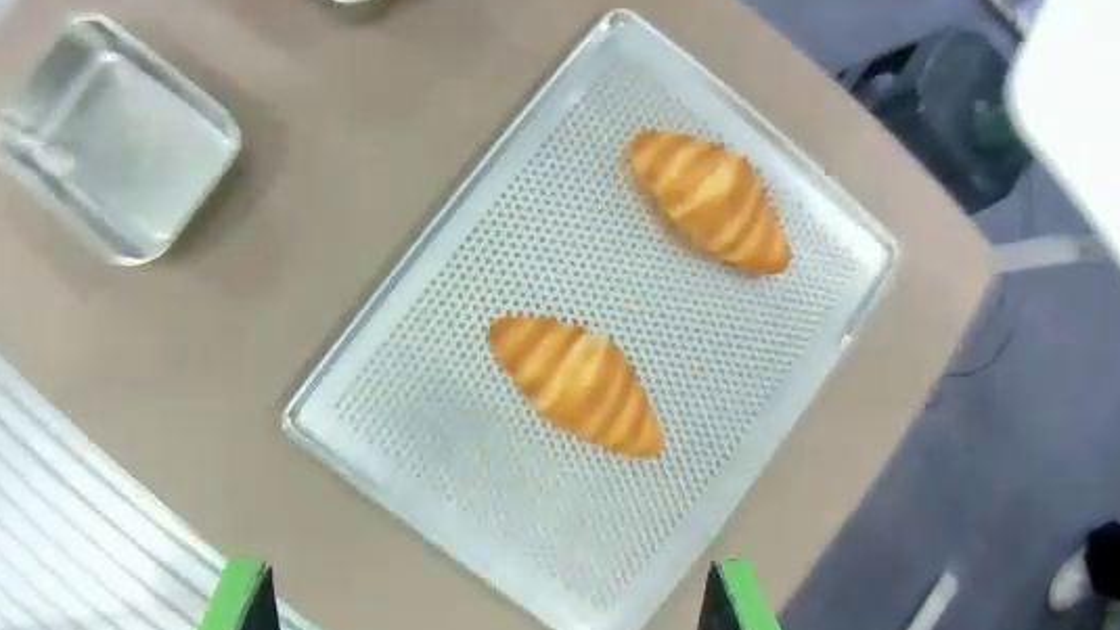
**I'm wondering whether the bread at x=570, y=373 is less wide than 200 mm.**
Yes

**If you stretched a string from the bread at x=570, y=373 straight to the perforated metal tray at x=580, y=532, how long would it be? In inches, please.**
5.1

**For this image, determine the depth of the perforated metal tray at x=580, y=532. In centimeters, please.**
54.6

